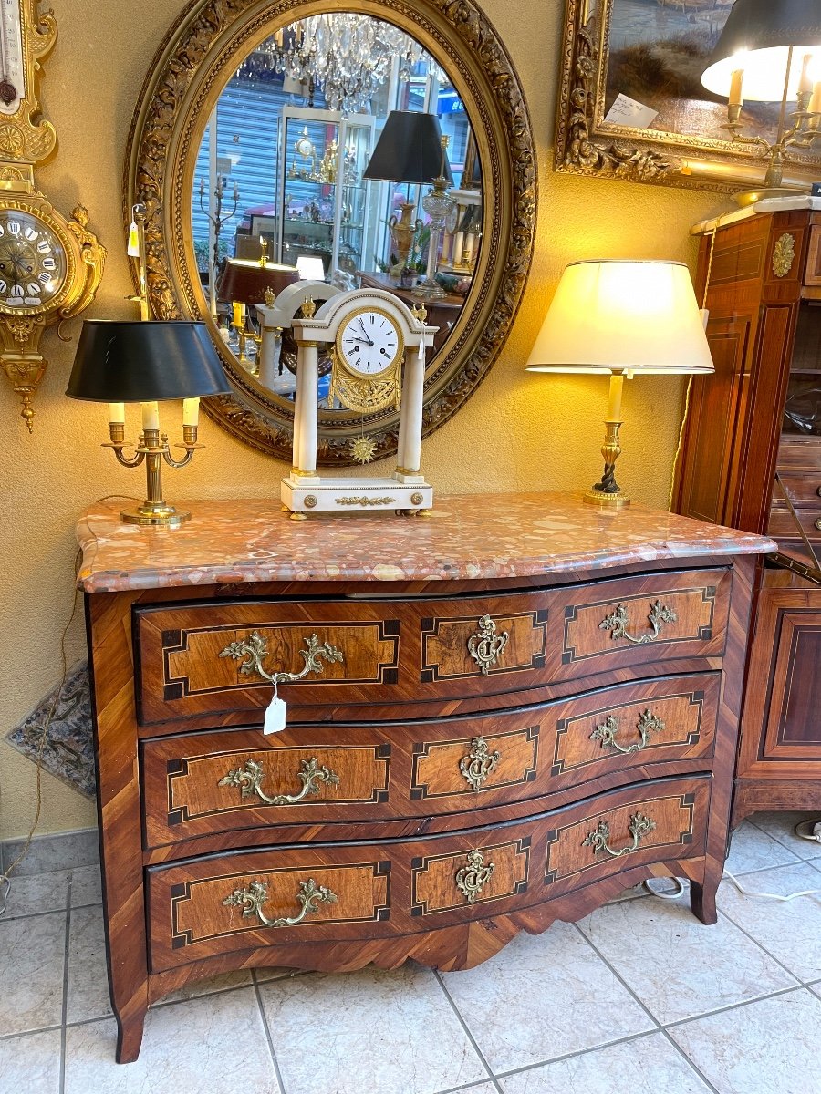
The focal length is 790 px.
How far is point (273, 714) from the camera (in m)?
1.367
